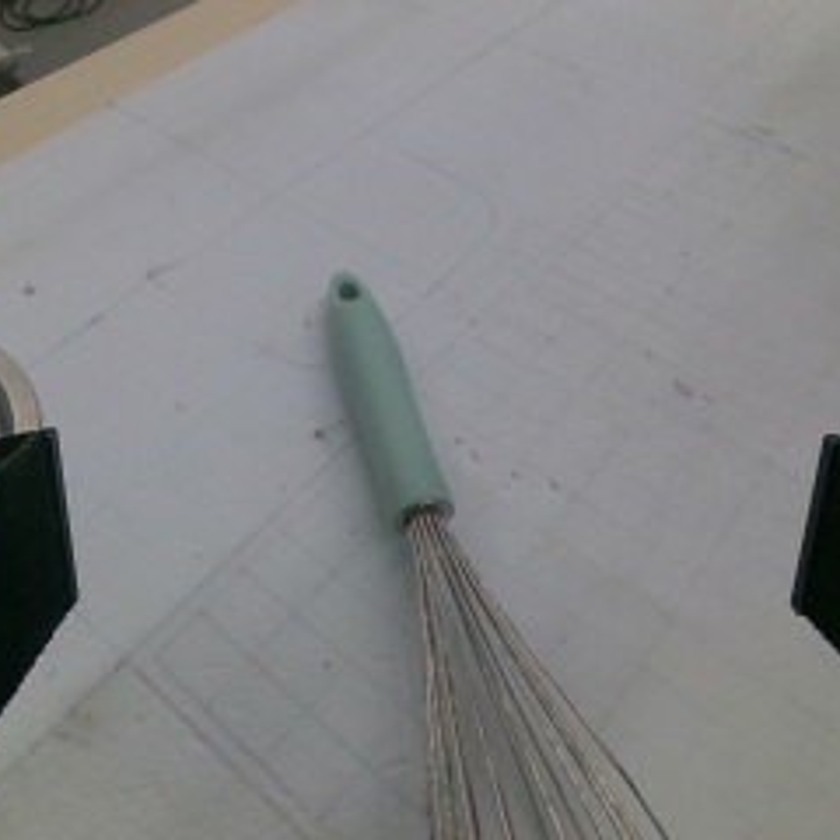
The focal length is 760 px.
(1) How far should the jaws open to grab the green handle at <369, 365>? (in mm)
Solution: 25 millimetres.
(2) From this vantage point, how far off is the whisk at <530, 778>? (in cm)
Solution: 21.8 centimetres.
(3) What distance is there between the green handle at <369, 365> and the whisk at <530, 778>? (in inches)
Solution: 5.8 inches.
